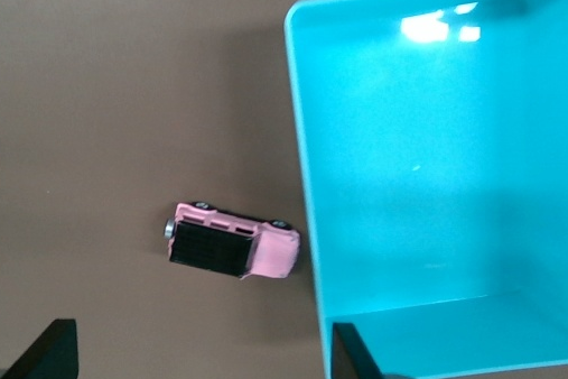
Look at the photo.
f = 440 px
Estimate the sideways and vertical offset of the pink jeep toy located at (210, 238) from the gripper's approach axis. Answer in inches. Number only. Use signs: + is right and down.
[-0.5, 1.1]
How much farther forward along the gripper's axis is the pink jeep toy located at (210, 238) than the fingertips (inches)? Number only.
9.3
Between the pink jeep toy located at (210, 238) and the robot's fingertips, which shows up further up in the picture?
The pink jeep toy located at (210, 238)
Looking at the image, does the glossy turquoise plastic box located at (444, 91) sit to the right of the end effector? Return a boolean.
True
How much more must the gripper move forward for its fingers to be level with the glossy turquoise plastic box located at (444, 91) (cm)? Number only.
26.3
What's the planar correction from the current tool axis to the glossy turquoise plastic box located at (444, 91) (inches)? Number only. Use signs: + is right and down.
[8.4, -4.2]
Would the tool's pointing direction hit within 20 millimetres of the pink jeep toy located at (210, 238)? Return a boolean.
False
